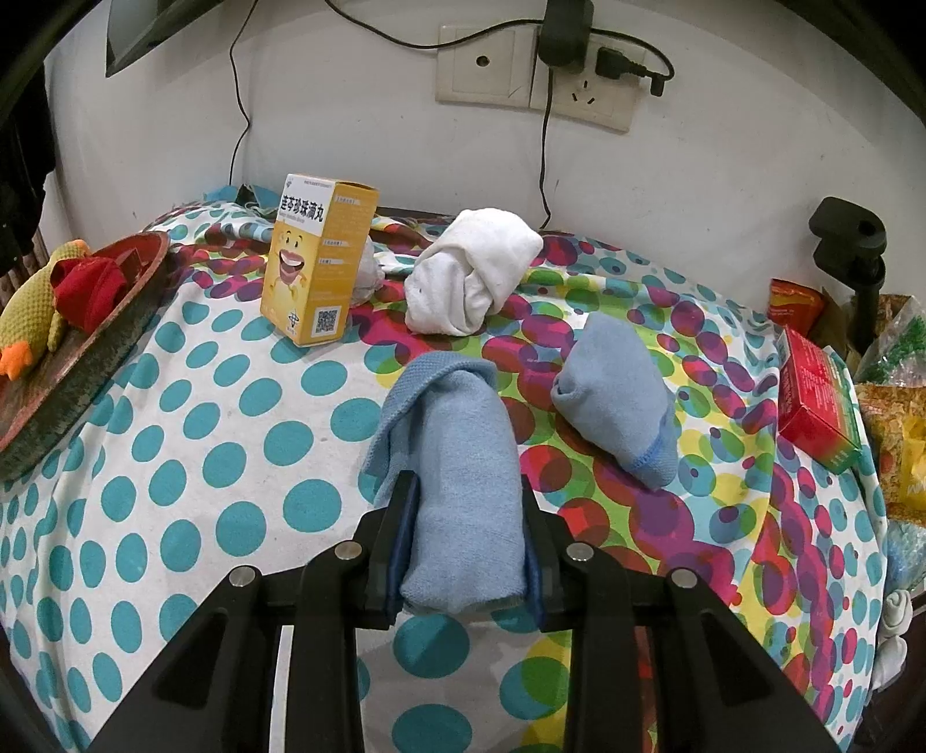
Input: With fake shallow focus locked on the nearest part of the scene, which of the rolled white sock @ (469, 271) or the rolled light blue sock @ (456, 463) would look crisper?
Output: The rolled light blue sock
Input: Nudging the dotted cloth @ (202, 439) so it sits further from the image's vertical centre line means moving it which way, right or left?
Output: Left
Input: Does a leftward nudge carry the yellow medicine box @ (318, 267) away from the centre or toward the centre of the image?
Output: Away from the centre
